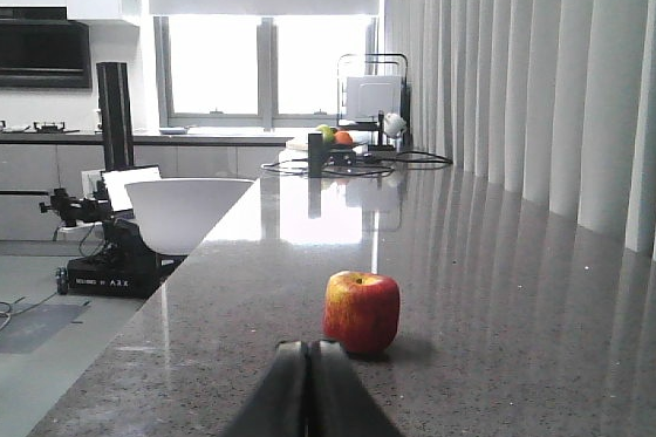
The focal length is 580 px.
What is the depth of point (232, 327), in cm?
57.1
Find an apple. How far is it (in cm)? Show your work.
Location: (362, 300)
Opposite edges: (358, 353), (364, 271)
Span in pixels = √((364 - 358)² + (353 - 271)²) = 82 px
Physical span ≈ 7.3 cm
Depth = focal length × physical span / span in pixels = 580 × 7.3 / 82 = 51.6 cm
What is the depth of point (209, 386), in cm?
45.1
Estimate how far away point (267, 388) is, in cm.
10.0
